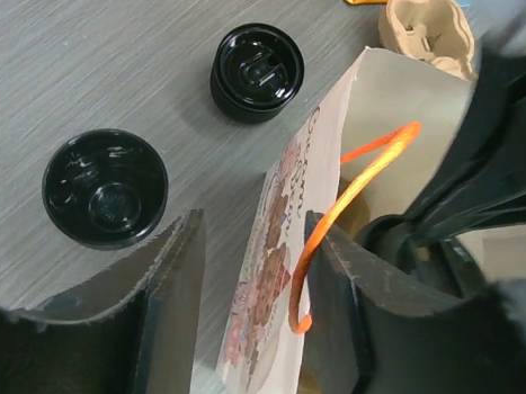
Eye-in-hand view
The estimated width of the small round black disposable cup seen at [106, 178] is nine centimetres.
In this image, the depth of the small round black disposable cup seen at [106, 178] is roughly thirty-nine centimetres.
